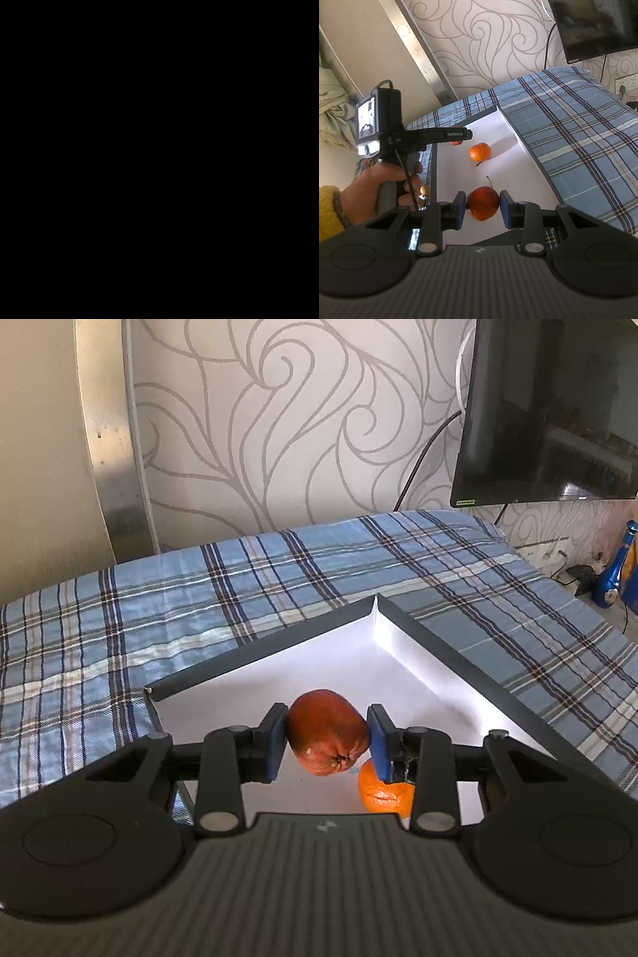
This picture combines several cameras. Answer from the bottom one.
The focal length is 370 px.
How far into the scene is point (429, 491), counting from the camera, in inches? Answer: About 23.8 in
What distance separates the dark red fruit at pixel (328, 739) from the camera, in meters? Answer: About 0.130 m
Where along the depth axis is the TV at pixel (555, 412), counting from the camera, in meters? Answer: About 0.485 m
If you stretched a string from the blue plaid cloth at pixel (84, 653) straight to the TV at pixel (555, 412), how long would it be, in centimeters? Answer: About 80.6 cm
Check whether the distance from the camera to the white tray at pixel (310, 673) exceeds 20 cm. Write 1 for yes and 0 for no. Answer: 1
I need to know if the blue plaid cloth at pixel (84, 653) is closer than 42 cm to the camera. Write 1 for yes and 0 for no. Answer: 1
